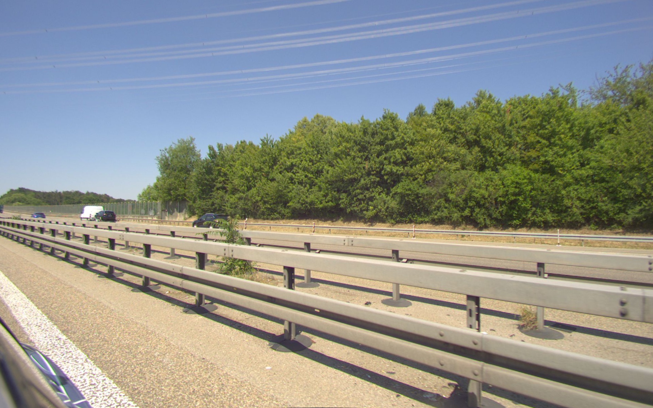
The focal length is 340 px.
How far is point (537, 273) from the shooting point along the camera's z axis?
30.1 ft

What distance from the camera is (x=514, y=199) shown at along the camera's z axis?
28.0 meters

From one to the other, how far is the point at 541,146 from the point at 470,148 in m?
9.55

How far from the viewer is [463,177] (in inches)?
1220

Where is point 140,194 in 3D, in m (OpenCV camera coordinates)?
(-37.28, -1.68, 70.02)

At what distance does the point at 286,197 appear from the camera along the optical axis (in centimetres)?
4250

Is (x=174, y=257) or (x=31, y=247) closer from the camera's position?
(x=174, y=257)

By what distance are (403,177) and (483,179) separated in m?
7.78

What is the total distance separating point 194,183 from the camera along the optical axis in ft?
183

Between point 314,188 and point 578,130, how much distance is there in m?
26.5

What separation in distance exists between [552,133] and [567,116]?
1602 millimetres

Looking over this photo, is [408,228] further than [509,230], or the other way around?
[408,228]

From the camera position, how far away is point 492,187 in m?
29.3

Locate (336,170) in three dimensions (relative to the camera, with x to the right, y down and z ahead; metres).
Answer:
(1.59, -3.31, 36.14)

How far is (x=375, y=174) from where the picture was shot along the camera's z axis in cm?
3648

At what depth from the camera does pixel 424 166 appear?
33.8 meters

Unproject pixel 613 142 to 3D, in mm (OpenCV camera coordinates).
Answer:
(23841, -4746, 27685)

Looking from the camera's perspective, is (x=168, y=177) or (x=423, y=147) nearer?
(x=423, y=147)

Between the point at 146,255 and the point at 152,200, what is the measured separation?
5869 centimetres

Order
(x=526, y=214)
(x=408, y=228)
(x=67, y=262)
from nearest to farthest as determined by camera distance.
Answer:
1. (x=67, y=262)
2. (x=526, y=214)
3. (x=408, y=228)

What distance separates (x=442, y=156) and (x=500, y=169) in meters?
5.87

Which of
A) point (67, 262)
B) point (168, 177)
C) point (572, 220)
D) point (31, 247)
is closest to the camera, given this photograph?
point (67, 262)

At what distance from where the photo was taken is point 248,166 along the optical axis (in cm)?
4733
